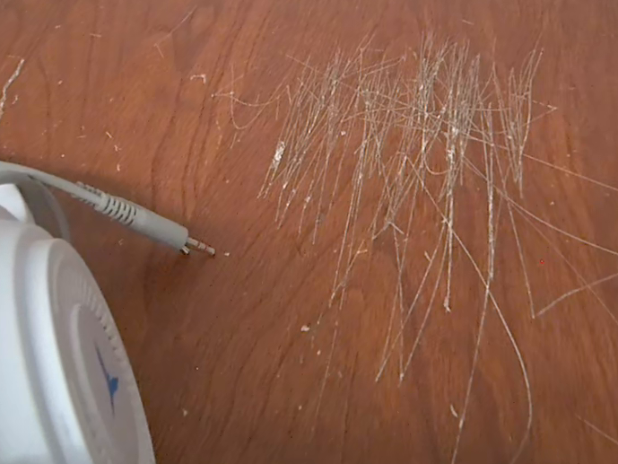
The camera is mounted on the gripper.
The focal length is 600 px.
Prompt: Which is further into the scene, point x=542, y=103 or point x=312, y=424?
Response: point x=542, y=103

Prompt: From this vantage point, how far off is the white plug @ x=153, y=231, in inches? No need to be exact. Leave out the unit.
Response: 9

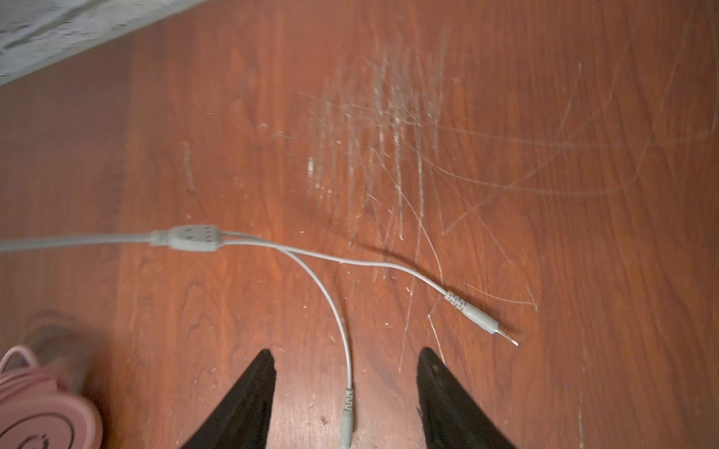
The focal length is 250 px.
Prompt: Which is further into the scene, point x=480, y=37 or point x=631, y=136?
Response: point x=480, y=37

Prompt: From this vantage point, how far off is point x=214, y=305, in inches? No need to be exact. Leave out the unit.
Response: 9

